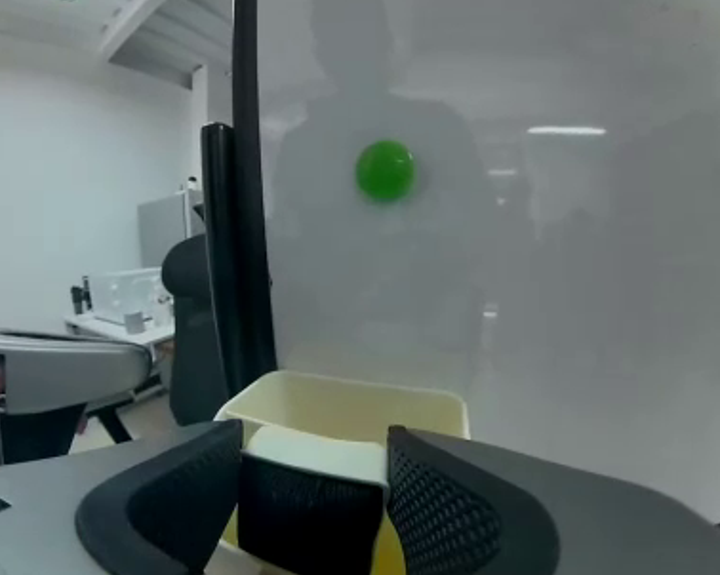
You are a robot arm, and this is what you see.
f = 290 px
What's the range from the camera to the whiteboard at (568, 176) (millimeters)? 125 millimeters
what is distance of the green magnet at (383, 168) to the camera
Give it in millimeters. 142 millimeters
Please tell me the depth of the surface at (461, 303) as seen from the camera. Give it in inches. 5.9 inches
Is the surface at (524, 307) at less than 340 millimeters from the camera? yes
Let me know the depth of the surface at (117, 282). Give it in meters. 1.163 meters
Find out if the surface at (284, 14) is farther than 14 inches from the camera no
